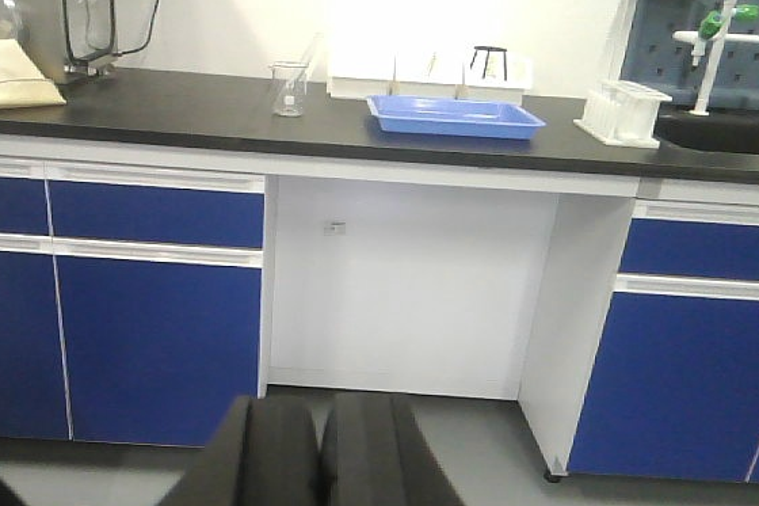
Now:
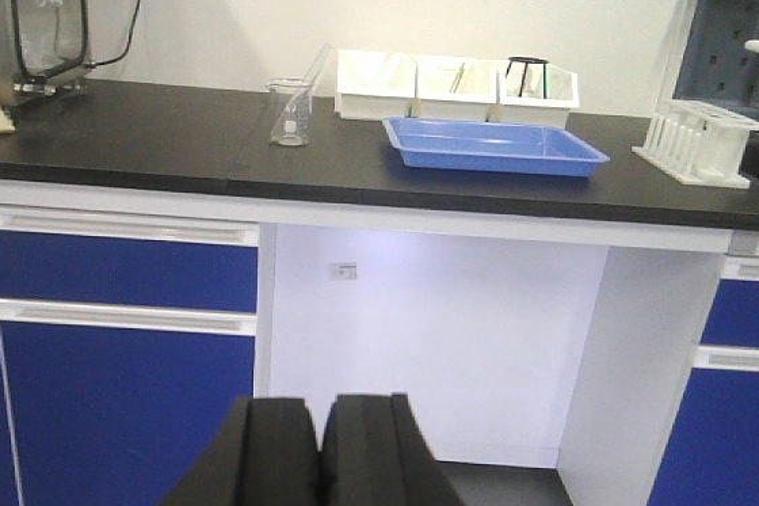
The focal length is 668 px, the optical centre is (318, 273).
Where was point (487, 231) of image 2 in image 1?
[445, 179]
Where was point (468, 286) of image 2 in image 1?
[439, 240]
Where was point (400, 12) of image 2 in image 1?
[383, 8]
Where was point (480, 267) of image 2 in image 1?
[449, 223]
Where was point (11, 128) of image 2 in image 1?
[63, 100]
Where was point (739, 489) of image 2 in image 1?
[657, 396]
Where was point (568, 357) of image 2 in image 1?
[525, 301]
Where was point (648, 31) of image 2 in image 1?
[596, 24]
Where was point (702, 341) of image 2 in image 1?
[620, 269]
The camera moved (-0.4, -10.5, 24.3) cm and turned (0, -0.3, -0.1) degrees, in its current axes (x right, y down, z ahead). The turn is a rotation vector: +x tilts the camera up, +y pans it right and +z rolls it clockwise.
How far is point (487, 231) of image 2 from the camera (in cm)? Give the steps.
Match in image 1: (445, 179)
Lens distortion: small
With the camera's turn undone = (445, 179) rotated by (0, 0.3, 0.1) degrees = (449, 179)
Parallax in y = 179 - 231 = -52 px
Pixels from centre = 179 - 273 = -94 px
Depth = (focal length * move down - pixels from centre * move ahead) / parallax = (668 * (-10.5) - (-94) * 24.3) / (-52) = (-7014 - (-2284.2)) / (-52) = -4729.8 / (-52) = 91.0 cm
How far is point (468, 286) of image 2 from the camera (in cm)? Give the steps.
Match in image 1: (439, 240)
Lens distortion: small
With the camera's turn undone = (439, 240) rotated by (0, 0.3, 0.1) degrees = (443, 240)
Parallax in y = 240 - 286 = -46 px
Pixels from centre = 240 - 273 = -33 px
Depth = (focal length * move down - pixels from centre * move ahead) / parallax = (668 * (-10.5) - (-33) * 24.3) / (-46) = (-7014 - (-801.9)) / (-46) = -6212.1 / (-46) = 135.0 cm
